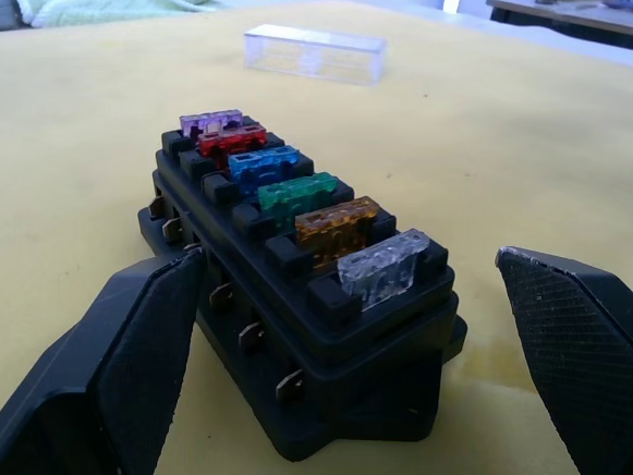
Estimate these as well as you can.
Which one is closer to the lens, the point at <235, 247> or the point at <561, 303>, in this image?

point at <561, 303>

How far off is the point at <258, 231> from whoever took this picture in m? Just the number.

0.102

What distance separates the point at <425, 313> from the point at <306, 388> in m? Just the number.

0.031

What's the range from the camera to the point at <453, 385> in m? Just the number.

0.108

Checking: how far is the point at <306, 388> from my camera right now in m? Just the number.

0.093

